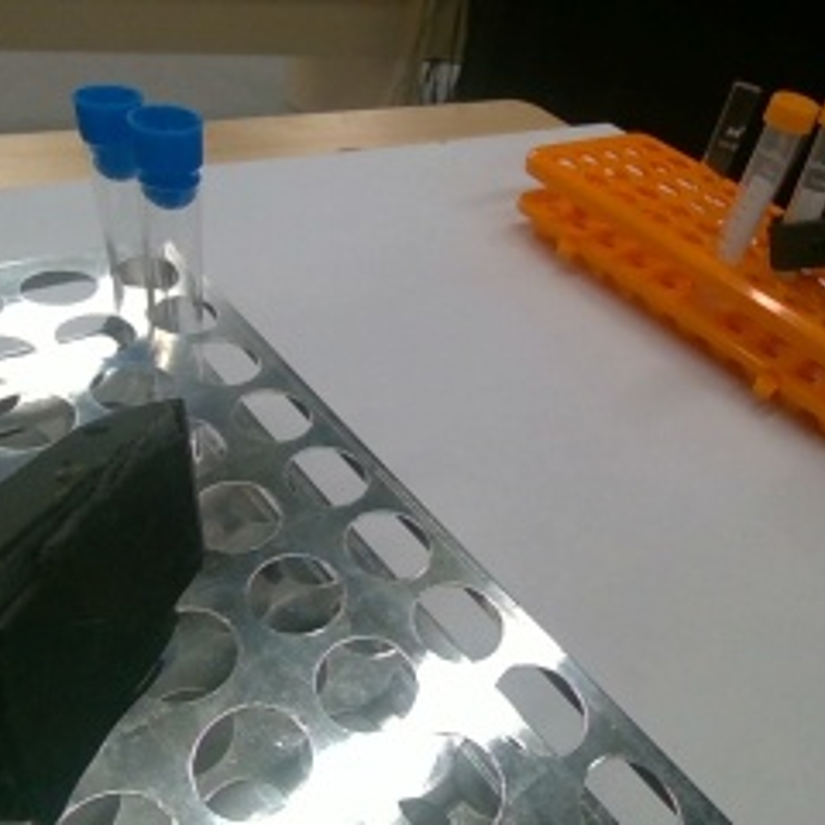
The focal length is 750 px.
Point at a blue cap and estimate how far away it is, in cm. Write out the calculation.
Location: (163, 125)
Edge pixels: (165, 104), (165, 207)
Apparent size = 207 − 104 = 103 px
True size ≈ 2.3 cm
Depth = focal length × true size / apparent size = 750 × 2.3 / 103 = 16.7 cm
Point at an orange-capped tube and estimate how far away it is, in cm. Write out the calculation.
Location: (792, 111)
Edge pixels: (737, 261), (798, 94)
Apparent size = √((798 − 737)² + (261 − 94)²) = 178 px
True size ≈ 8.0 cm
Depth = focal length × true size / apparent size = 750 × 8.0 / 178 = 33.7 cm
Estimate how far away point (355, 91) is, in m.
1.85
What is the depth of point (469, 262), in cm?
41.6
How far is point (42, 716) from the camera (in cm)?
6.3
